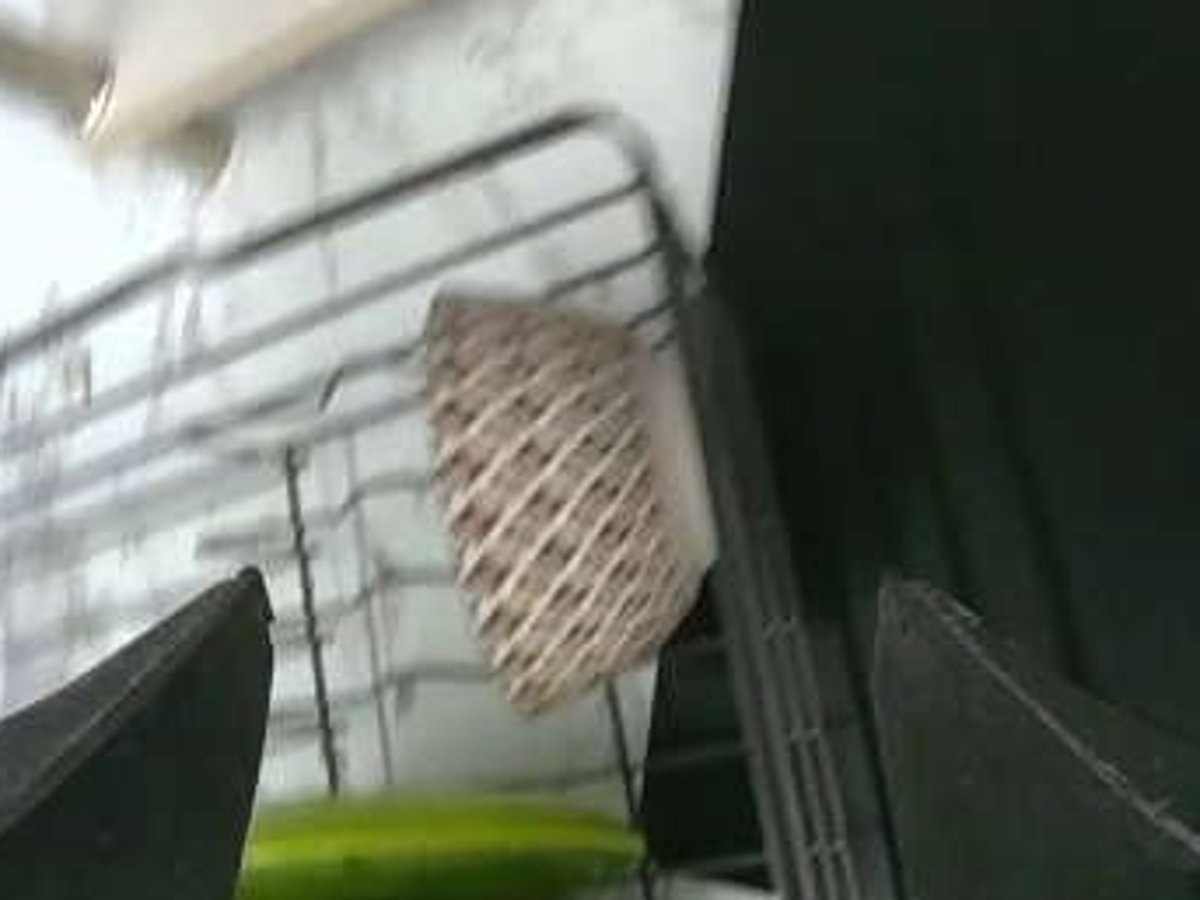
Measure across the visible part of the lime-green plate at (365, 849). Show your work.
Real size ≈ 2.3 cm
Opposite edges: (432, 793), (440, 898)
Size in pixels = √((440 − 432)² + (898 − 793)²) = 105 px
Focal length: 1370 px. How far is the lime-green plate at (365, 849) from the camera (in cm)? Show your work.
Distance from the camera = focal length × real size / size in pixels = 1370 × 2.3 / 105 = 30.0 cm
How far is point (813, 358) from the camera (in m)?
0.414
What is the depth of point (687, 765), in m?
0.410
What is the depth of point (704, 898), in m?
0.402
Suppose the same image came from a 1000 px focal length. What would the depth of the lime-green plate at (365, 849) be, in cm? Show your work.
Distance from the camera = focal length × real size / size in pixels = 1000 × 2.3 / 105 = 21.9 cm
